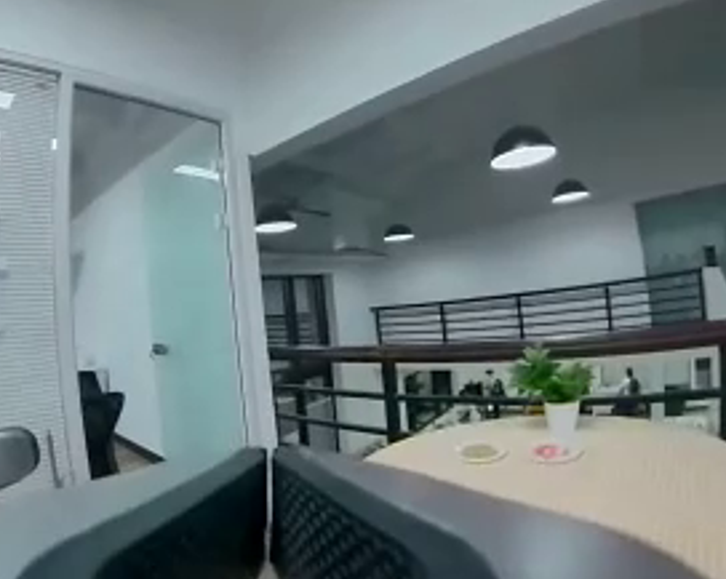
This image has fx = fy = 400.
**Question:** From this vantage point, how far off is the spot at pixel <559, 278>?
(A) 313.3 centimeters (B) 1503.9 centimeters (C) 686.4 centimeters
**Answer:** (C) 686.4 centimeters

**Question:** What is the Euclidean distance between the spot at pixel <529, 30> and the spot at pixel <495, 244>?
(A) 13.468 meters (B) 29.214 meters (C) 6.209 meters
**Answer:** (C) 6.209 meters

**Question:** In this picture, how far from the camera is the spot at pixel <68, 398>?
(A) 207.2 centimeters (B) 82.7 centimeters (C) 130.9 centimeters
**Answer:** (C) 130.9 centimeters

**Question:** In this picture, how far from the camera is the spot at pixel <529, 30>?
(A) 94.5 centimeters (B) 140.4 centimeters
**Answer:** (B) 140.4 centimeters

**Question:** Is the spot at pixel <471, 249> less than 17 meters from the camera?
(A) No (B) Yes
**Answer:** (B) Yes

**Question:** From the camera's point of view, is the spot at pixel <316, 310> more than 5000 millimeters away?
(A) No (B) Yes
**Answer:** (B) Yes

